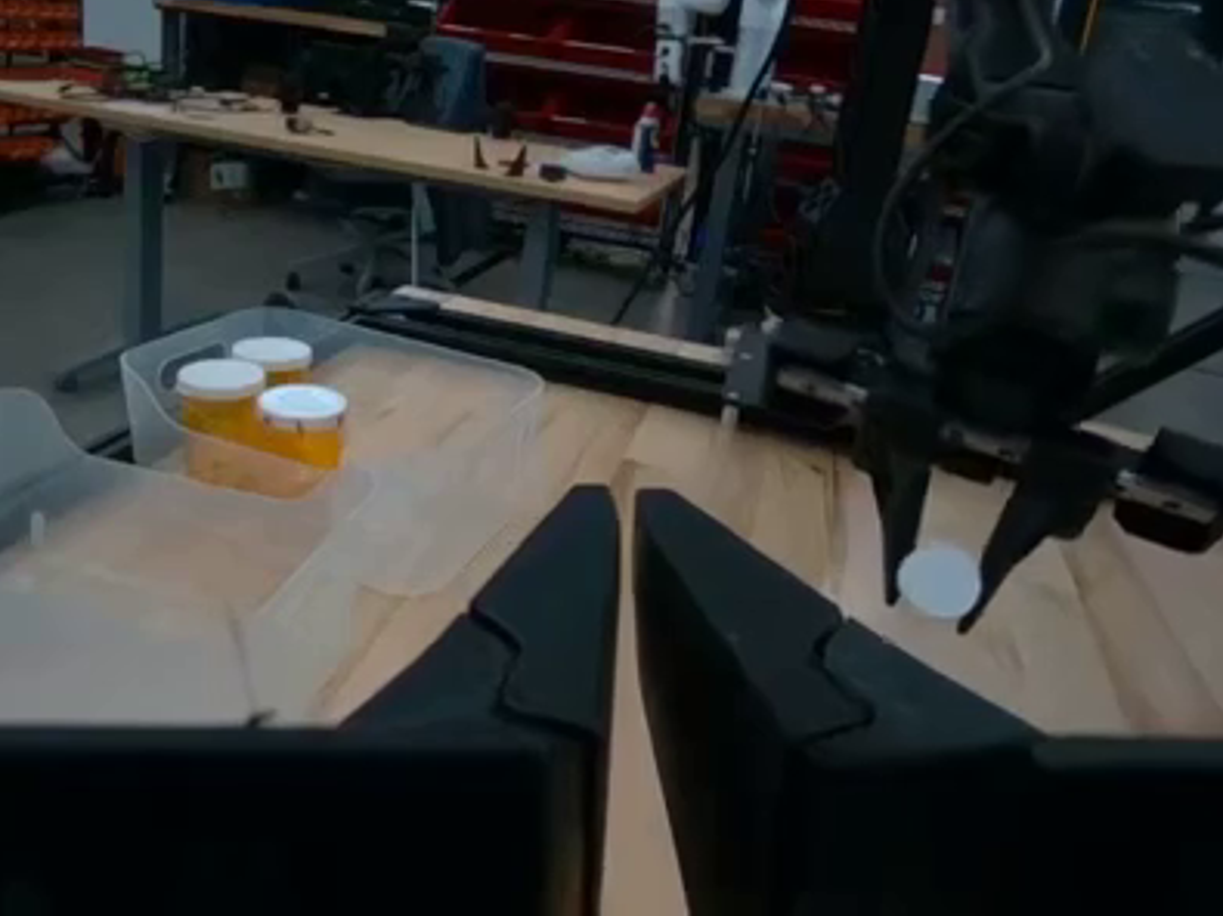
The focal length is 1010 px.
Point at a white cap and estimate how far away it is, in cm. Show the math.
Pixel: (298, 406)
Opposite edges: (261, 406), (345, 406)
Apparent size = 345 - 261 = 84 px
Real size ≈ 4.1 cm
Depth = focal length · real size / apparent size = 1010 · 4.1 / 84 = 49.3 cm
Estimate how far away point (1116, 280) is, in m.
0.35
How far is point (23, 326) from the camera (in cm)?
310.7
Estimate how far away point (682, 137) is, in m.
2.56
